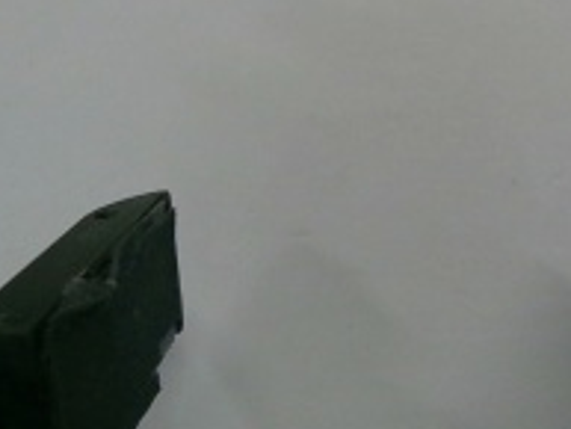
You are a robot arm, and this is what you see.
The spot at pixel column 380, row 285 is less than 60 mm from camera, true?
No.
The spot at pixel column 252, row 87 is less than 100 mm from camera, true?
No.
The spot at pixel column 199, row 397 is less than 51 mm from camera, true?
No.
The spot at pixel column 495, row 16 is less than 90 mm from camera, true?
No.
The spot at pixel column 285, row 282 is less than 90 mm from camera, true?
No.
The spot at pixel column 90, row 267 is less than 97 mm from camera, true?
Yes.
